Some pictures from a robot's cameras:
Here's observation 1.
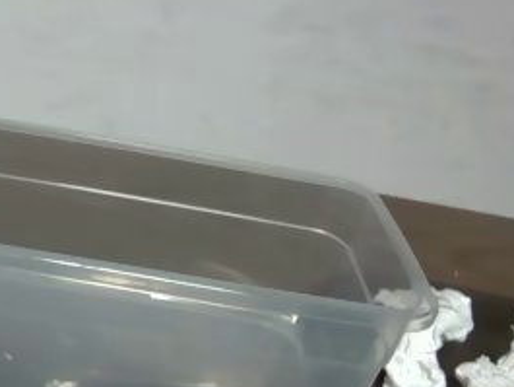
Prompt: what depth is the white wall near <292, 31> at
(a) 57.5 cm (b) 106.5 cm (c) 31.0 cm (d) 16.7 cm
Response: a

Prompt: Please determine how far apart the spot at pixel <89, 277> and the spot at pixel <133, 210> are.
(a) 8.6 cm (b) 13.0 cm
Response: b

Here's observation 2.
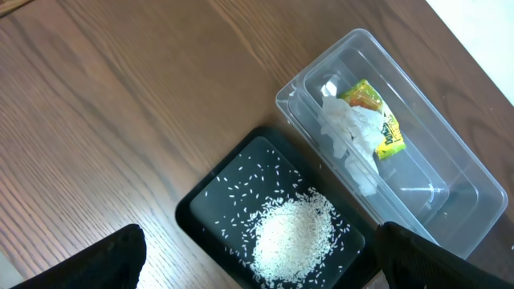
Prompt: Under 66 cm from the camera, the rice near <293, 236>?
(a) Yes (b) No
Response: a

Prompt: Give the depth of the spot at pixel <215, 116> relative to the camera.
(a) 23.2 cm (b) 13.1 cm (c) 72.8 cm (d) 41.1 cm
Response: d

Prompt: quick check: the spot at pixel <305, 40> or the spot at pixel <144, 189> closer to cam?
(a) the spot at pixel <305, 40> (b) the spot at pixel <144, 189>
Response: b

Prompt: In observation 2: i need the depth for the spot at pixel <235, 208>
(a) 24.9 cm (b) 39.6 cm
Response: b

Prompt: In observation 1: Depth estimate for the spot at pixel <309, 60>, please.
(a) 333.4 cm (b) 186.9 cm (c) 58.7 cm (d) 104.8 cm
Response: c

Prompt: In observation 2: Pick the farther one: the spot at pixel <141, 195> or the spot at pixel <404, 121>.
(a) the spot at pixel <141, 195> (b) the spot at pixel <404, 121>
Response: b

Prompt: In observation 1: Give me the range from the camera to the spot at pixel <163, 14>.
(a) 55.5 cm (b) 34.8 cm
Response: a

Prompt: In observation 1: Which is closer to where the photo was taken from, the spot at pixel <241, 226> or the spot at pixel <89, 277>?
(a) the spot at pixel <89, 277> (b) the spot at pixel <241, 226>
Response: a

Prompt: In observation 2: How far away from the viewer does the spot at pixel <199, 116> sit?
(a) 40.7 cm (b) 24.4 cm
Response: a

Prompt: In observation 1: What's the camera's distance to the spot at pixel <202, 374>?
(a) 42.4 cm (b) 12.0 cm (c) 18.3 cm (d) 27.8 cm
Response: d

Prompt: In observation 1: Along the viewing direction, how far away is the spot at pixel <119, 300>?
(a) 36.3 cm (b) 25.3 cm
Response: b

